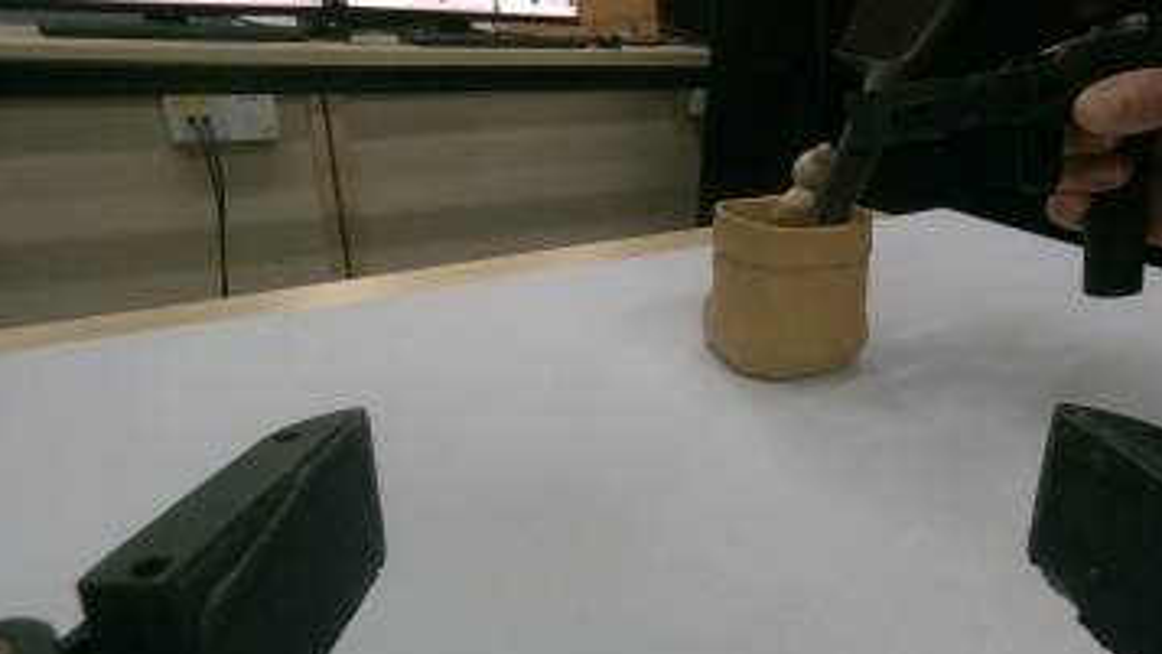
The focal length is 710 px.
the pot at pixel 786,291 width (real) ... 7.6cm.
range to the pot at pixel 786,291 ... 32.7cm.
